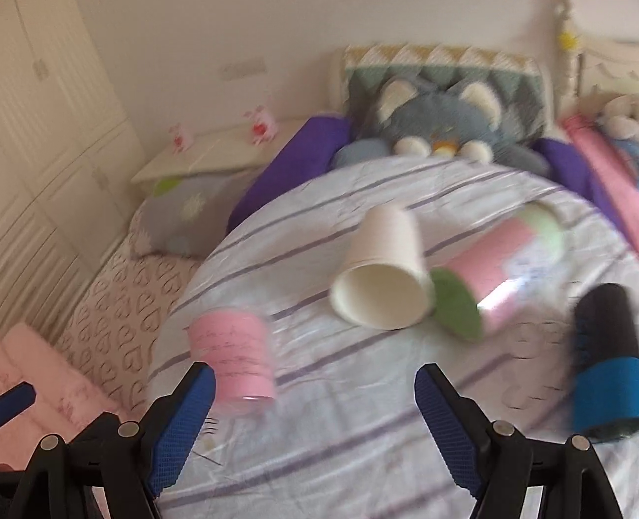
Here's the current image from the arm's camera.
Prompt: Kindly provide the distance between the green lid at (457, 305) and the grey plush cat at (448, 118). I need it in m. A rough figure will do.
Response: Around 0.73 metres.

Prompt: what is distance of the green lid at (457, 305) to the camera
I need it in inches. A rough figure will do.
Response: Around 8 inches.

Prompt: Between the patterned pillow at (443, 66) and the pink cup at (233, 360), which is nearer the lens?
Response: The pink cup.

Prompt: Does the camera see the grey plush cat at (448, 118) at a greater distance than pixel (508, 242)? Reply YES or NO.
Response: YES.

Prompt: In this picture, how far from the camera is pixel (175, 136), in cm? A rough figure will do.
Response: Around 136 centimetres.

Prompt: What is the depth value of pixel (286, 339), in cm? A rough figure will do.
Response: Around 25 centimetres.

